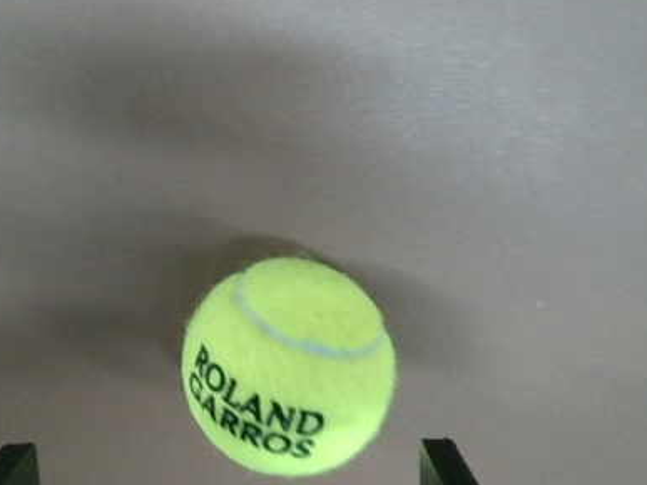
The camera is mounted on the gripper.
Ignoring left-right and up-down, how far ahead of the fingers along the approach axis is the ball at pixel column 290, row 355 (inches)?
0.8 in.
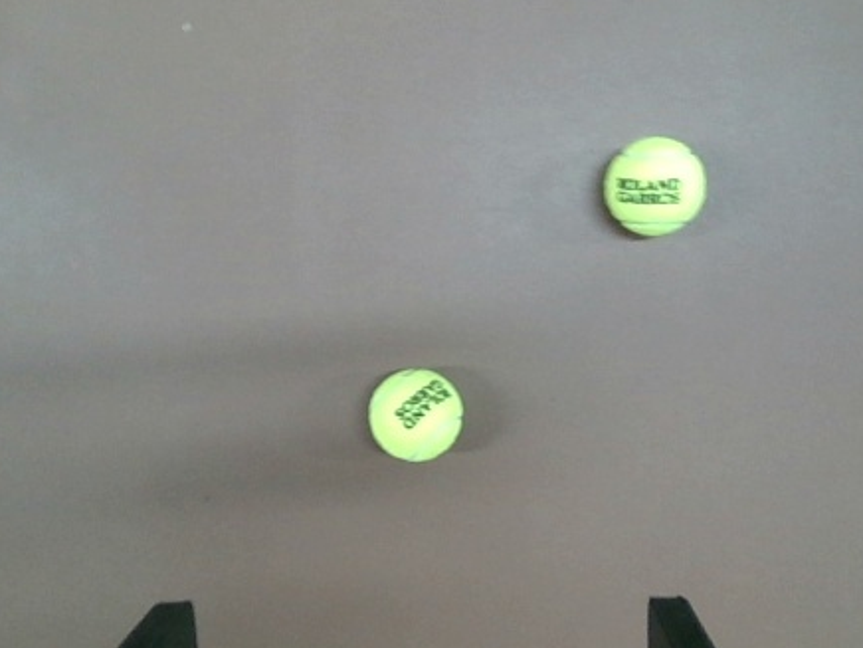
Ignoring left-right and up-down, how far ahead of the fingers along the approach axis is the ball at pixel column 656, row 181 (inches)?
14.5 in.
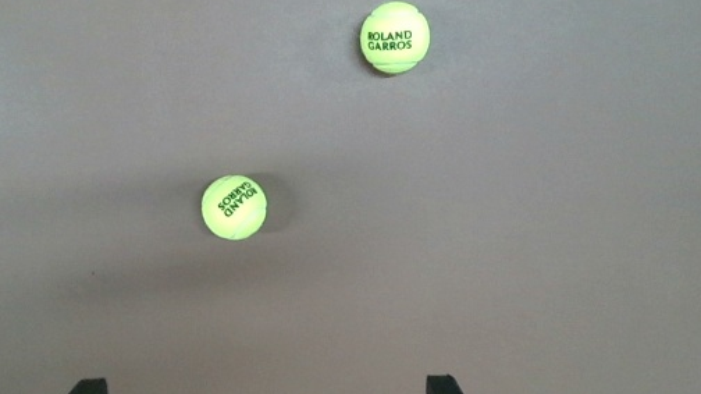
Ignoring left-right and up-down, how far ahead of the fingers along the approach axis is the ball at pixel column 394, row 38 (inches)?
14.5 in.
